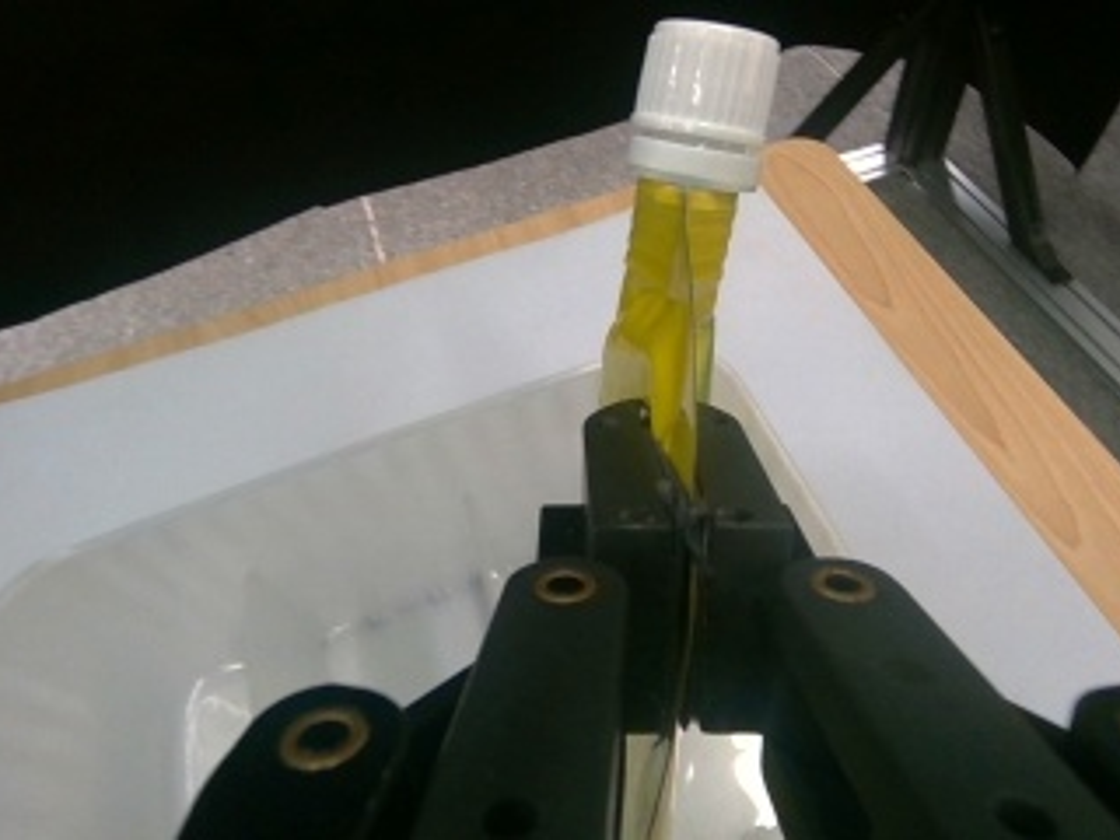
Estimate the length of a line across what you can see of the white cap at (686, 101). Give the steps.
Physical size ≈ 1.8 cm
Edges: (640, 93), (764, 115)
Size in the image = √((764 − 640)² + (115 − 93)²) = 126 px
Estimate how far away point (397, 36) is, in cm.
106.8
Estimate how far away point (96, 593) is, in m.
0.236
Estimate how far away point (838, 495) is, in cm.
31.2
